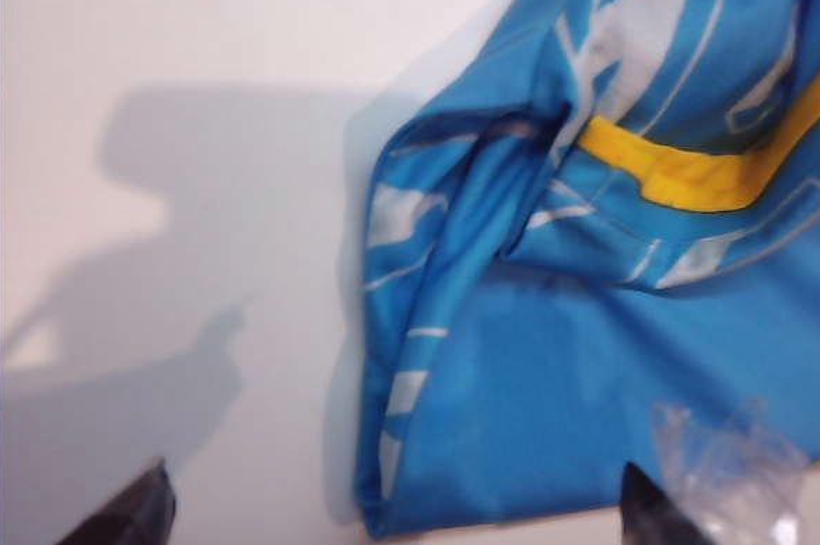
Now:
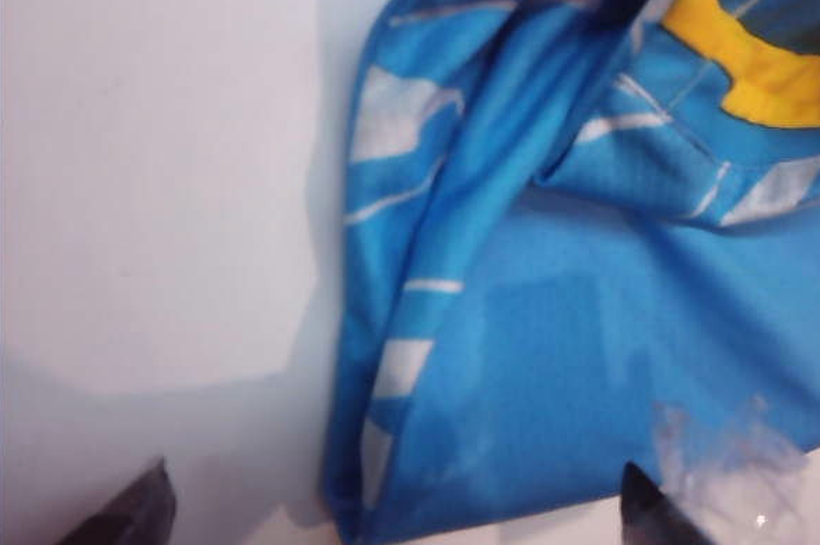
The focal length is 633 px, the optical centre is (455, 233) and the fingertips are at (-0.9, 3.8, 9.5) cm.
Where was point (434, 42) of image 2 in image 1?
[421, 164]
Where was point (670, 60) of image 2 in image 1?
[588, 168]
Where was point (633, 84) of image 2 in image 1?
[562, 186]
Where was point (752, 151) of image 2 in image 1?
[678, 230]
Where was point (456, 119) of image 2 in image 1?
[442, 215]
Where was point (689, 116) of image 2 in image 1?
[608, 207]
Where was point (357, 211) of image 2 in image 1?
[372, 282]
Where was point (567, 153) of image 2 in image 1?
[521, 235]
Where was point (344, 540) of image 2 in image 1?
[370, 529]
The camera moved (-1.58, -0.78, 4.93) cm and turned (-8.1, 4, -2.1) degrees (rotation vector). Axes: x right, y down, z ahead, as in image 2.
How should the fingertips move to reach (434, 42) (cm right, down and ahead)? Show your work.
Same point in image 1: (421, 164)
Lens distortion: small
Without the rotation = (421, 164) rotated by (8.1, -4, 2.1) degrees = (379, 69)
Shift in x = 379 - 434 = -55 px
Pixels from centre = 379 - 455 = -76 px
Depth = (focal length · move right - pixels from centre · move ahead) / shift = (633 · (-1.58) - (-76) · 4.93) / (-55) = (-1000.14 - (-374.68)) / (-55) = -625.46 / (-55) = 11.4 cm
Right of the camera = (x - centre x) · depth / focal length = (434 - 455) · 11.4 / 633 = -0.4 cm
Down from the camera = (y - centre y) · depth / focal length = (42 - 233) · 11.4 / 633 = -3.4 cm
From the fingertips = (right, down, depth) - fingertips = (-0.4, -3.4, 11.4) - (-0.9, 3.8, 9.5) = (0.5, -7.2, 1.9) cm
Between the fingers? no
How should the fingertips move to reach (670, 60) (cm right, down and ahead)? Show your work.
Same point in image 1: (588, 168)
Lens distortion: small
Without the rotation = (588, 168) rotated by (8.1, -4, 2.1) degrees = (549, 81)
Shift in x = 549 - 670 = -121 px
Pixels from centre = 549 - 455 = 94 px
Depth = (focal length · move right - pixels from centre · move ahead) / shift = (633 · (-1.58) - 94 · 4.93) / (-121) = (-1000.14 - 463.42) / (-121) = -1463.56 / (-121) = 12.1 cm
Right of the camera = (x - centre x) · depth / focal length = (670 - 455) · 12.1 / 633 = 4.1 cm
Down from the camera = (y - centre y) · depth / focal length = (60 - 233) · 12.1 / 633 = -3.3 cm
From the fingertips = (right, down, depth) - fingertips = (4.1, -3.3, 12.1) - (-0.9, 3.8, 9.5) = (5.0, -7.1, 2.6) cm
Between the fingers? no
